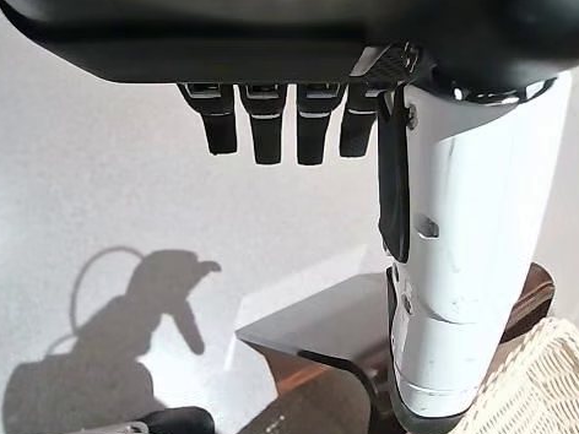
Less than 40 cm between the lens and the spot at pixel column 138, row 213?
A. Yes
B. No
B.
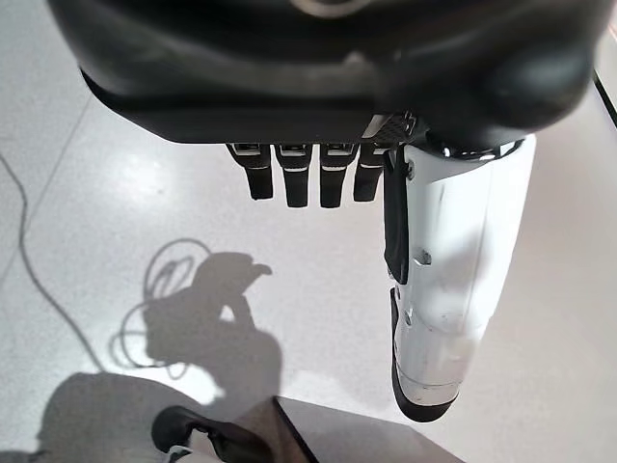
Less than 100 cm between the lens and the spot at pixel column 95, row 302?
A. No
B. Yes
B.
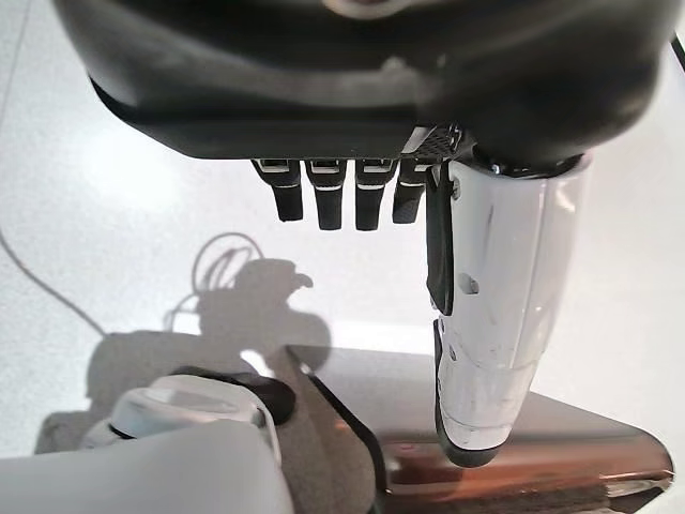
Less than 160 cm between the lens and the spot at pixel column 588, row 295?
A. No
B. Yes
B.
